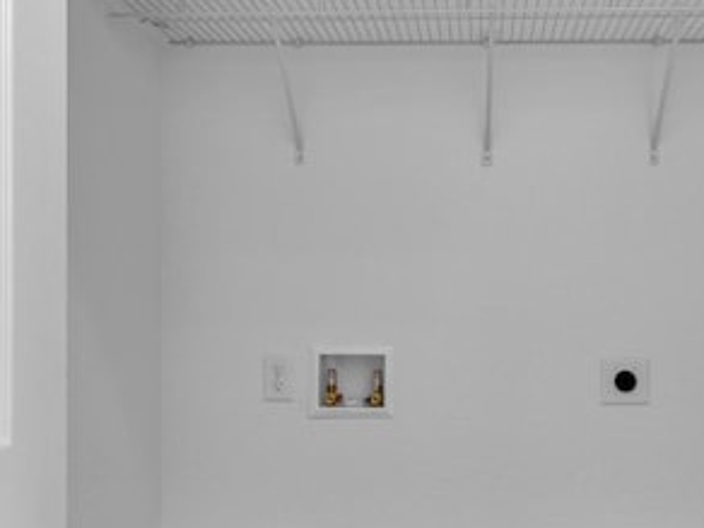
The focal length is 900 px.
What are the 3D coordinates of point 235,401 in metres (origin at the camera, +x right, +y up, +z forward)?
(-0.29, -0.35, 2.30)

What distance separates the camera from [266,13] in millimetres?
2187

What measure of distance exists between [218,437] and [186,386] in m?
0.15

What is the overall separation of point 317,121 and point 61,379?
125 cm

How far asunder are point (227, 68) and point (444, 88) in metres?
0.54

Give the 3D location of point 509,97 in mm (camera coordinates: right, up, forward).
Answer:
(393, 411, 2209)

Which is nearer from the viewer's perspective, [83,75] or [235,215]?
[83,75]

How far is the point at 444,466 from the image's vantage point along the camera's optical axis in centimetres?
222

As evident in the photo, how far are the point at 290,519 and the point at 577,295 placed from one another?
0.91 m

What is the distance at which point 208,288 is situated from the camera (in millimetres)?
2316

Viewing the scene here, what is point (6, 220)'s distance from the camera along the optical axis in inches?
40.7

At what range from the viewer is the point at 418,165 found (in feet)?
7.37

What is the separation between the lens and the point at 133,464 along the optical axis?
2.16m

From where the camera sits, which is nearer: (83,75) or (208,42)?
(83,75)

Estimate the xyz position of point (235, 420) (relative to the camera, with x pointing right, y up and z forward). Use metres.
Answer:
(-0.29, -0.39, 2.30)

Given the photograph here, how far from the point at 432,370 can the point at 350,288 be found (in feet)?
0.95

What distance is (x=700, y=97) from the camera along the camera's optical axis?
7.03ft

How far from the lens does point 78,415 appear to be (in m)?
1.90

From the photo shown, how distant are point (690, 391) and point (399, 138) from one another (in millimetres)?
959

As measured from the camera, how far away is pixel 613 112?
2.17 metres
